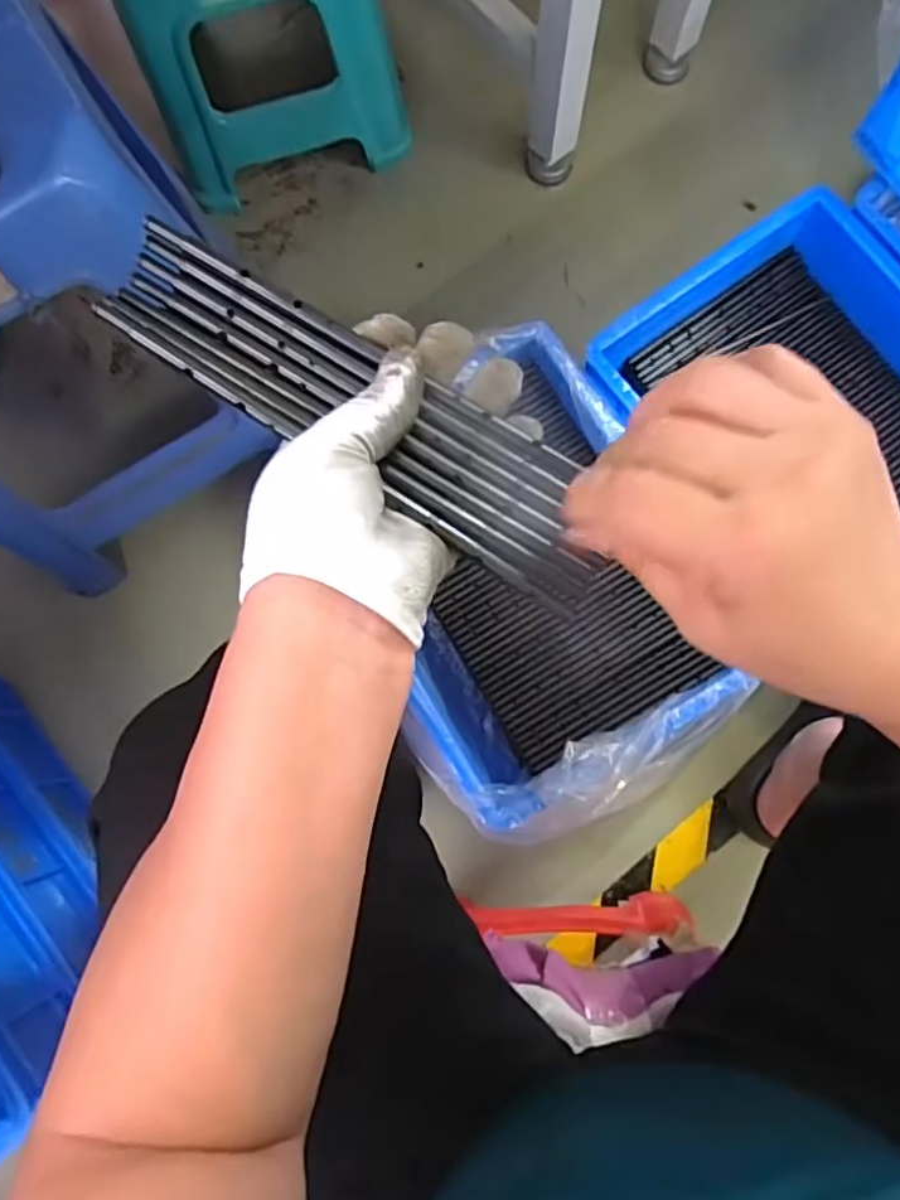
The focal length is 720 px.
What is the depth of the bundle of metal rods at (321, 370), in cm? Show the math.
Edge pixels: (135, 262), (606, 564)
True size ≈ 22.8 cm
Size in the image = √((606 - 135)² + (564 - 262)²) = 560 px
Depth = focal length × true size / size in the image = 720 × 22.8 / 560 = 29.3 cm
